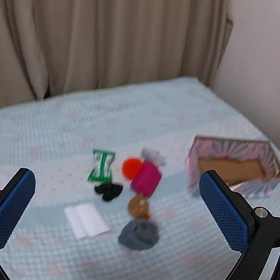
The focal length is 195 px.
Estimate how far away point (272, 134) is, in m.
0.789
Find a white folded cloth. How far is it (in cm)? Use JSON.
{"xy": [87, 220], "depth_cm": 47.2}
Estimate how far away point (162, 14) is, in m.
0.894
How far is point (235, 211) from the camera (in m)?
0.067
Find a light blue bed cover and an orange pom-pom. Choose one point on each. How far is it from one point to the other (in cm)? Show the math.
Light blue bed cover: at (55, 143), depth ≈ 71.1 cm
Orange pom-pom: at (130, 167), depth ≈ 59.3 cm
Offset in the image plane ≈ 28.2 cm
Depth offset = 71.1 − 59.3 = 11.8 cm
Straight-line distance = √(offset in the image plane² + depth offset²) = √(28.2² + 11.8²) = 30.6 cm
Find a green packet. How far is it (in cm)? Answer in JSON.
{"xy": [101, 165], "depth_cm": 63.1}
